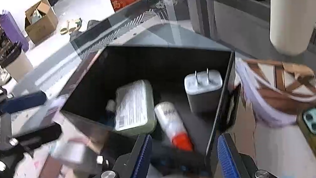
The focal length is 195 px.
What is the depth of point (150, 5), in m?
0.52
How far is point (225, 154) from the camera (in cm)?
9.9
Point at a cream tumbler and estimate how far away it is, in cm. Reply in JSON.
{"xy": [294, 11], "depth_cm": 21.6}
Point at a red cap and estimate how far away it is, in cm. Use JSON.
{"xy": [181, 141], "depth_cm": 19.9}
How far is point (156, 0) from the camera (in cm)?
53.2
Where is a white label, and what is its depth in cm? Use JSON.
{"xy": [134, 108], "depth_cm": 23.7}
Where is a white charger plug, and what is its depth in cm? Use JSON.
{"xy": [203, 87], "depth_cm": 21.1}
